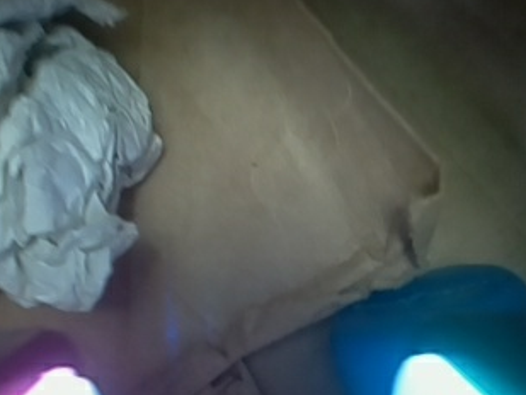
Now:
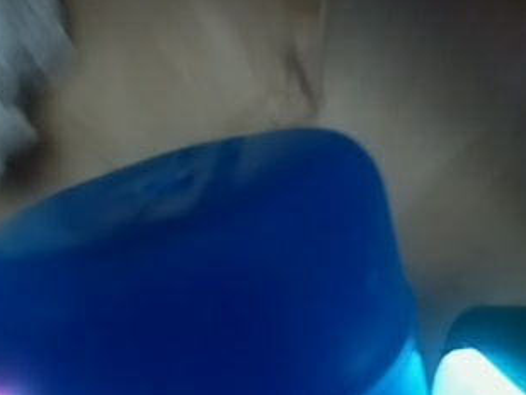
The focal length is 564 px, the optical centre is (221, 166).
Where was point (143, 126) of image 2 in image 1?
[223, 270]
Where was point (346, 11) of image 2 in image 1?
[457, 172]
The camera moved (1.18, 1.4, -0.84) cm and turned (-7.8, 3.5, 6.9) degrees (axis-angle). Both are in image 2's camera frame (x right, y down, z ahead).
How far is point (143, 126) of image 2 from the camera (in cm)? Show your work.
In image 1: (223, 270)
Lens distortion: small
With the camera's turn undone = (223, 270) rotated by (7.8, -3.5, -6.9) degrees = (197, 193)
Shift in y = 193 - 126 = 67 px
Pixels from centre = 193 - 166 = 27 px
Depth = (focal length * move down - pixels from centre * move ahead) / shift = (564 * 1.4 - 27 * (-0.84)) / 67 = (789.6 - (-22.68)) / 67 = 812.28 / 67 = 12.1 cm
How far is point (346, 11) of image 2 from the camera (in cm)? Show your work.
In image 1: (457, 172)
Lens distortion: small
With the camera's turn undone = (457, 172) rotated by (7.8, -3.5, -6.9) degrees = (414, 70)
Shift in x = 414 - 346 = 68 px
Pixels from centre = 414 - 221 = 193 px
Depth = (focal length * move right - pixels from centre * move ahead) / shift = (564 * 1.18 - 193 * (-0.84)) / 68 = (665.52 - (-162.12)) / 68 = 827.64 / 68 = 12.2 cm
